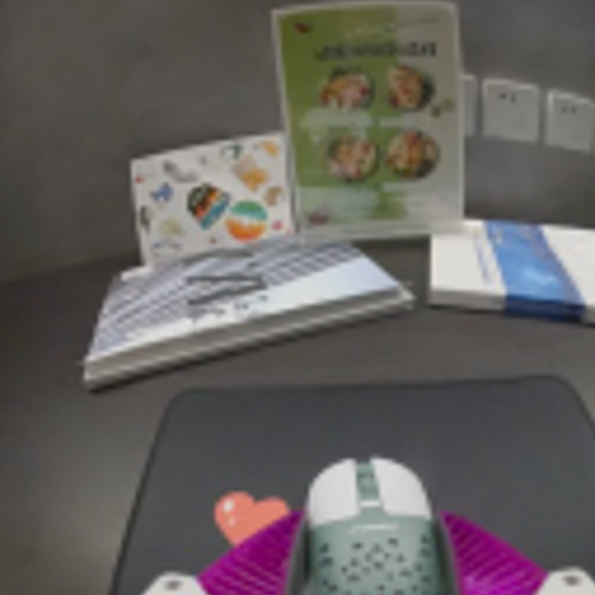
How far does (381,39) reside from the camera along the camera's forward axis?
39.0cm

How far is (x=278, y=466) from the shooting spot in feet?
0.735

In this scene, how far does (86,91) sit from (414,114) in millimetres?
464

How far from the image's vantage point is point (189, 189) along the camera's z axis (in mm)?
514

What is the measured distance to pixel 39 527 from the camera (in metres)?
0.190

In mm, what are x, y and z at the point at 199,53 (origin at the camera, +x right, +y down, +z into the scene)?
(-145, -333, 469)

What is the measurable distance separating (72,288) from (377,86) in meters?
0.475

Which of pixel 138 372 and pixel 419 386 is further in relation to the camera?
pixel 138 372

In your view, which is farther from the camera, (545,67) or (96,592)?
(545,67)

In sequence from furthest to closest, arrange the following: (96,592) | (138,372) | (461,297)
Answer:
(461,297) → (138,372) → (96,592)

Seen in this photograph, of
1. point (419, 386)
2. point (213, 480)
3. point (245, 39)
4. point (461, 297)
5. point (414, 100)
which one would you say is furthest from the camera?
point (245, 39)

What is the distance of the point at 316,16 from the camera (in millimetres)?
381

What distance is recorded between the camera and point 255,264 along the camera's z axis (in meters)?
0.463

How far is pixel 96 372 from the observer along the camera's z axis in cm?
31.7

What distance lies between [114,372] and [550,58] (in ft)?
2.160

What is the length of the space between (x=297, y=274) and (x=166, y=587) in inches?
14.29

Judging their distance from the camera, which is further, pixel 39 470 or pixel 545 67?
pixel 545 67

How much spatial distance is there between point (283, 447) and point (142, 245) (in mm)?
385

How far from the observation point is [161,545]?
180 millimetres

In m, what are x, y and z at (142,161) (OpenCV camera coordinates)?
(-0.210, -0.186, 0.499)

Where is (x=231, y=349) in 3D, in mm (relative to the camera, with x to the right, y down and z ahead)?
(-56, 42, 341)

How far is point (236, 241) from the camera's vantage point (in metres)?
0.535

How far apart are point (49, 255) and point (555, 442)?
73.4cm
